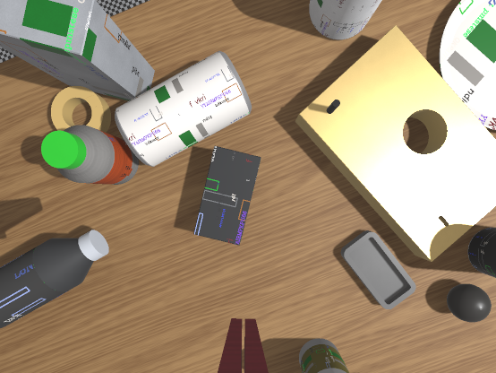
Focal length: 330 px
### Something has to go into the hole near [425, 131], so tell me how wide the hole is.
44 mm.

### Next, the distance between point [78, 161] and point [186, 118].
100 mm.

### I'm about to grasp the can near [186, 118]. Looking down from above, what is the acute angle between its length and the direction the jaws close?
29°.

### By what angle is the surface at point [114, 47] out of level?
90°.

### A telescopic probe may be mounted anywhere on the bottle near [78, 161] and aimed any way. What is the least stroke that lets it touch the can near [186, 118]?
11 mm.

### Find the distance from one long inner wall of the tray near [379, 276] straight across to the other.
32 mm.

